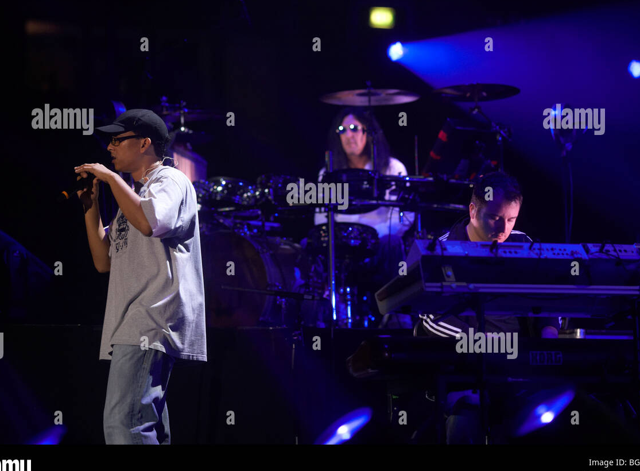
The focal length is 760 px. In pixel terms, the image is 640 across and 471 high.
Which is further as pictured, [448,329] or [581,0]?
[581,0]

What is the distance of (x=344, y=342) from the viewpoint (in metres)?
4.88

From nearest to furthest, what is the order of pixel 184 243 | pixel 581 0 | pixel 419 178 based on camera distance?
1. pixel 184 243
2. pixel 419 178
3. pixel 581 0

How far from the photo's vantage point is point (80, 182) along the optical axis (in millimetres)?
3329

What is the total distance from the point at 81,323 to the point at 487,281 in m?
3.47

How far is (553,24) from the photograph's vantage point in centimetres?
770

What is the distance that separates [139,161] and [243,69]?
5440mm

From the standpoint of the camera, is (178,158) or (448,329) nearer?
(448,329)

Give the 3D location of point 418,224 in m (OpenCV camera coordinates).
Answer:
(0.83, -0.09, 6.43)

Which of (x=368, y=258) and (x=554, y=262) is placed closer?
(x=554, y=262)

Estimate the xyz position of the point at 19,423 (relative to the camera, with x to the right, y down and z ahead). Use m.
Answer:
(-1.77, 1.10, 4.50)

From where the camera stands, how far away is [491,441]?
3.31 meters

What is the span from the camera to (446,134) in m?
6.55

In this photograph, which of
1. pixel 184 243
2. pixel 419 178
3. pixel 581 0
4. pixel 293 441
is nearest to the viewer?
pixel 184 243

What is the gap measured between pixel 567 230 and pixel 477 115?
1.65 metres

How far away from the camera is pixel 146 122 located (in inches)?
134

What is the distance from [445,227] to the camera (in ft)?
24.6

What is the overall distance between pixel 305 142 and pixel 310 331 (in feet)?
13.9

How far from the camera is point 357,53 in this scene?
8.48 m

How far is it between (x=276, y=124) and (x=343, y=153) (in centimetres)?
162

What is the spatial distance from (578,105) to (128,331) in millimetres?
5860

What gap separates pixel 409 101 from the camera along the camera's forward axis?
7986 mm

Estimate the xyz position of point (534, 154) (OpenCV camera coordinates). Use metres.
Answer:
(2.23, -0.84, 7.91)
